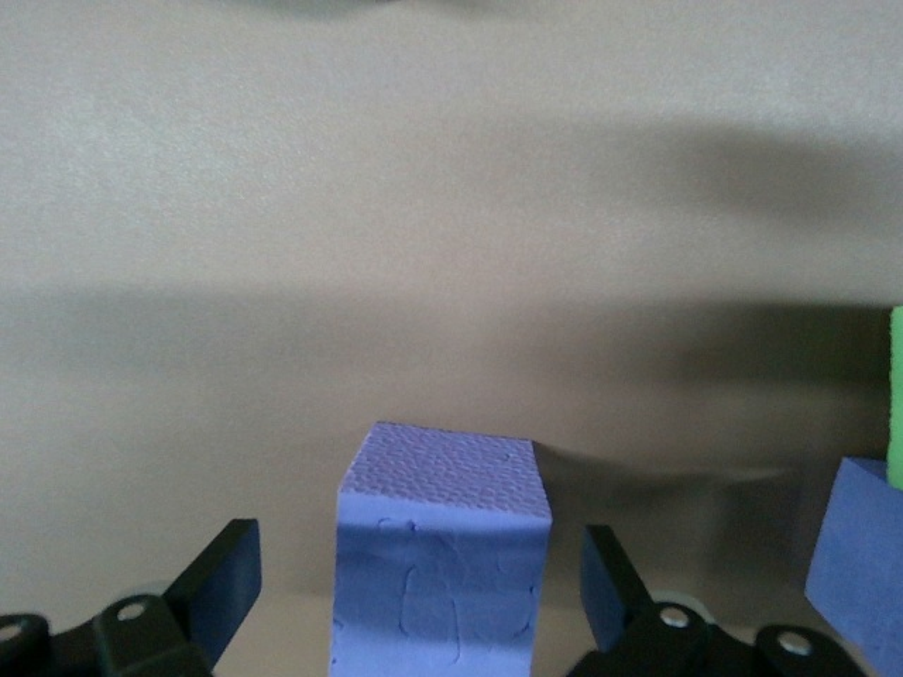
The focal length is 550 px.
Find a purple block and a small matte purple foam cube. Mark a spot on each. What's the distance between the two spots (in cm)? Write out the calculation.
Purple block: pixel (854, 586), depth ~ 18.7 cm
Small matte purple foam cube: pixel (443, 511), depth ~ 14.6 cm
Offset across the image ~ 14.6 cm
Depth offset = 18.7 - 14.6 = 4.1 cm
Straight-line distance = sqrt(offset across the image**2 + depth offset**2) = sqrt(14.6**2 + 4.1**2) = 15.2 cm
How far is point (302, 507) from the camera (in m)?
0.212
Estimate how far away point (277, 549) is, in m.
0.216
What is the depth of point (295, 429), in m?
0.206
